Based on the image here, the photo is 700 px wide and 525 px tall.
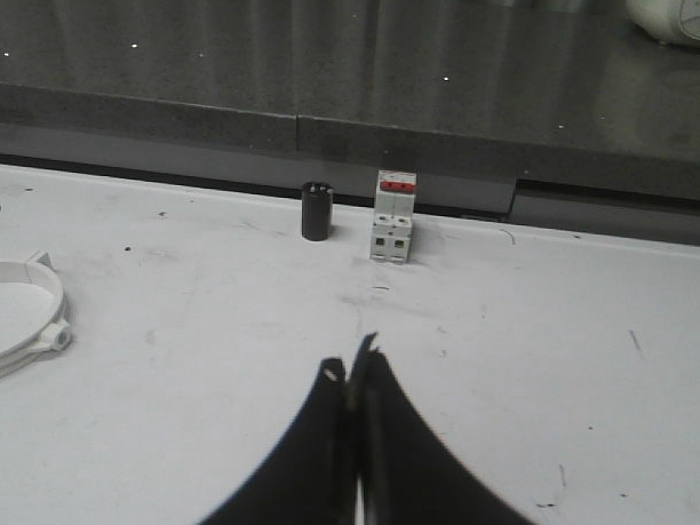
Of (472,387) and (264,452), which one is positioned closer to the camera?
(264,452)

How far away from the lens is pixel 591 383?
425 millimetres

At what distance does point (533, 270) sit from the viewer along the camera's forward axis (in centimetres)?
53.4

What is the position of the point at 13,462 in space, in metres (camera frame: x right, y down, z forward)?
(-0.200, 0.119, 0.339)

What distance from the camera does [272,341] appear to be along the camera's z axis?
43.6 cm

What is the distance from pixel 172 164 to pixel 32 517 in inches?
15.04

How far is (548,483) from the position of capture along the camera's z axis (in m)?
0.356

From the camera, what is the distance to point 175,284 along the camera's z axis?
0.481 metres

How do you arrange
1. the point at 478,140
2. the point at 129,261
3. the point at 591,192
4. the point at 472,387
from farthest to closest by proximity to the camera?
the point at 591,192 → the point at 478,140 → the point at 129,261 → the point at 472,387

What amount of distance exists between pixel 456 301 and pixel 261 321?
168 millimetres

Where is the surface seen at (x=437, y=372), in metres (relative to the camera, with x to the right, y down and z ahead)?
(0.065, 0.081, 0.420)

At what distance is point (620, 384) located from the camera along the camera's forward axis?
0.427 m

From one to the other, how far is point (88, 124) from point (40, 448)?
13.73 inches

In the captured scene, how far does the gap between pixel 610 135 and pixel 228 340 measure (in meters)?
0.417

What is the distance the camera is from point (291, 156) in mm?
586

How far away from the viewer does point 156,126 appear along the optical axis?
0.565 metres

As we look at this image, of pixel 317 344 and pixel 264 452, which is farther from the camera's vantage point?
pixel 317 344

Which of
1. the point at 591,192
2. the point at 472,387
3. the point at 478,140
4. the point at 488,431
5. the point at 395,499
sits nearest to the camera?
the point at 395,499

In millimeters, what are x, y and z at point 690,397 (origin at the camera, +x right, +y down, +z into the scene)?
(250, 99, 422)

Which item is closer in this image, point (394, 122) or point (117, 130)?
point (394, 122)

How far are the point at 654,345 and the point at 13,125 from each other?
0.653 m

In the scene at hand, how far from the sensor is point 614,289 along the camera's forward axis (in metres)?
0.521

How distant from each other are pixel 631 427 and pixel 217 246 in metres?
0.368
